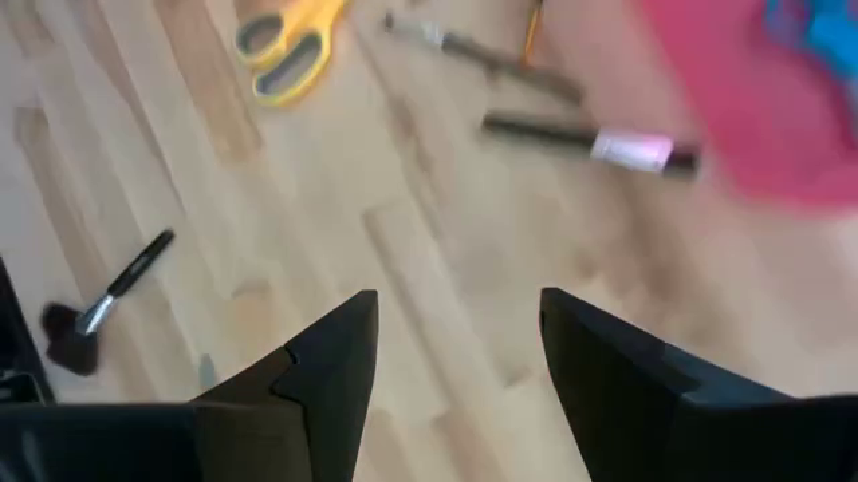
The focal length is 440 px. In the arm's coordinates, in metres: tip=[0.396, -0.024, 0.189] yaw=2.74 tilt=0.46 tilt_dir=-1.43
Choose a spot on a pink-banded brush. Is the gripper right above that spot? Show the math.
Pink-banded brush: pixel (590, 145)
Where the gripper would land: (514, 272)
Offset right in the picture ≈ 0.050 m
Offset up in the picture ≈ 0.084 m
Picture right, in the arm's axes = (cos(yaw), sin(yaw)) = (cos(2.74), sin(2.74)) = (-0.920, 0.391)
Picture up, in the arm's axes = (-sin(yaw), cos(yaw)) = (-0.391, -0.920)
Move = offset right × picture right + offset up × picture up = 0.050 × (-0.920, 0.391) + 0.084 × (-0.391, -0.920) = (-0.079, -0.058) m
Goal = tip + move = (0.396, -0.024) + (-0.079, -0.058) = (0.317, -0.082) m
Distance to move = √((-0.079)² + (-0.058)²) = 0.098 m
Lined up (within 0.02 m)? 0.098 ≥ 0.02, so no
